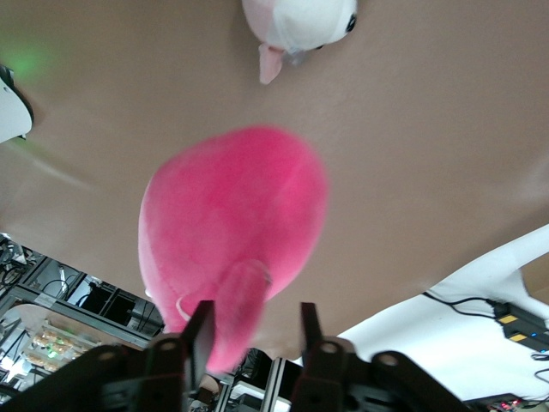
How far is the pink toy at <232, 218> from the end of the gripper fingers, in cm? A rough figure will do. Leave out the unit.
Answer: 7
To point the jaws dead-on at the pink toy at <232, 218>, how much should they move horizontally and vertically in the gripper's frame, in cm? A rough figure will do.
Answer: left 2, up 5
